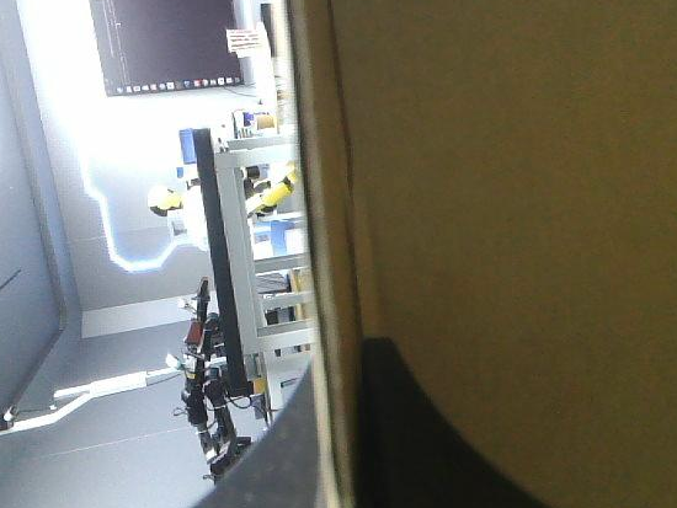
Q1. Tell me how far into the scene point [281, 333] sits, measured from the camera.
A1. 2.49 m

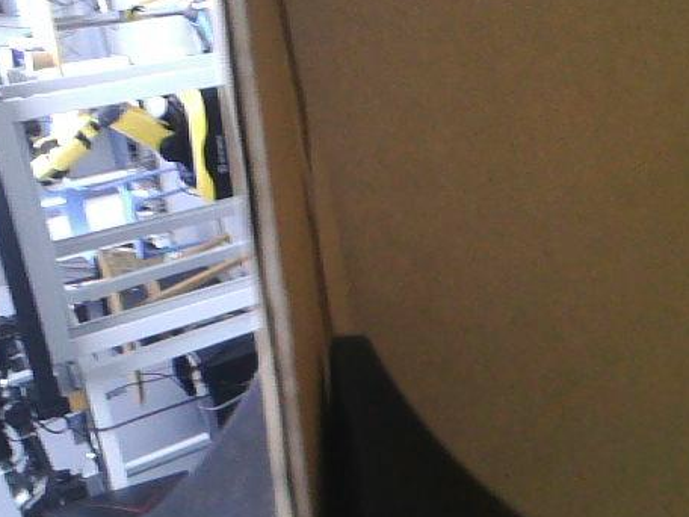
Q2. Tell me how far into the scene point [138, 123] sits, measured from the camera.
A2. 3.48 m

